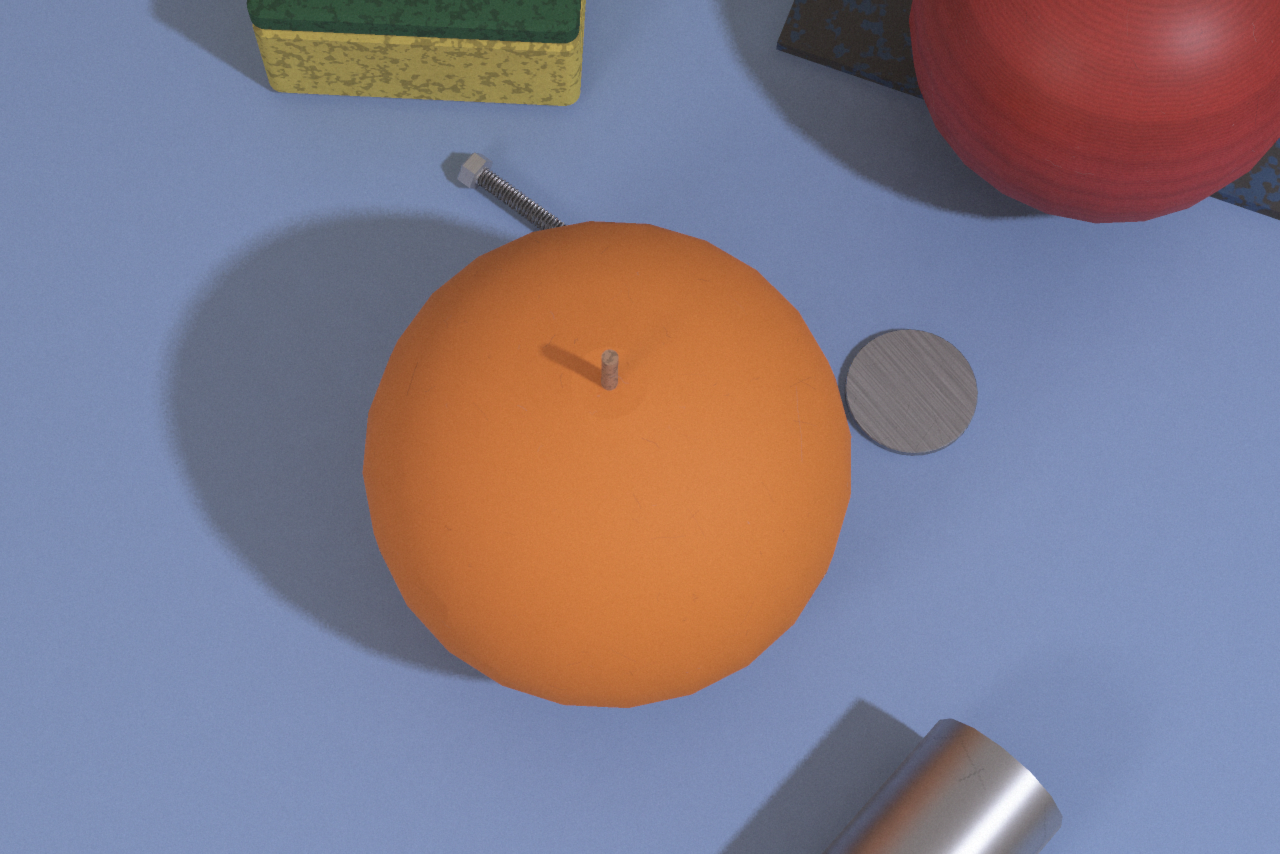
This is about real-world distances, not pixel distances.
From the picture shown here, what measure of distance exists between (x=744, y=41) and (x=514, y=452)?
0.463 ft

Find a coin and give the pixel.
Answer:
(911, 392)

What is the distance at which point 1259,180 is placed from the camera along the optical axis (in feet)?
1.336

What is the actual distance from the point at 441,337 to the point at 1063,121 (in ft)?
0.374

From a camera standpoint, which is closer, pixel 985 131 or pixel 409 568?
pixel 409 568

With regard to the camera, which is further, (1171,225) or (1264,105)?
(1171,225)

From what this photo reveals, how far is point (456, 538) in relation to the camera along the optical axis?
317 millimetres

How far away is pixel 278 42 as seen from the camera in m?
0.393

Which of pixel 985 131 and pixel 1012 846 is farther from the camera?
pixel 985 131

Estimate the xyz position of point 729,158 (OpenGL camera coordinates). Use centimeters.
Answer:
(1.8, 5.3, -41.0)

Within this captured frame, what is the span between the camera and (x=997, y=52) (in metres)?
0.356

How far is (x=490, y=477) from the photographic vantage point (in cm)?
31.3

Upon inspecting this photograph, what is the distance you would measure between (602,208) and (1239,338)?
0.411 ft

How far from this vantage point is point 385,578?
14.92 inches

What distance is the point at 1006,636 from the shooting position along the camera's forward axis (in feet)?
1.238

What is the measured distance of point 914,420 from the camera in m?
0.389

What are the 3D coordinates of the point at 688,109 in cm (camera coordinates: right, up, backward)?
(1.0, 6.3, -41.3)

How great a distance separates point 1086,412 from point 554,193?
0.111 meters
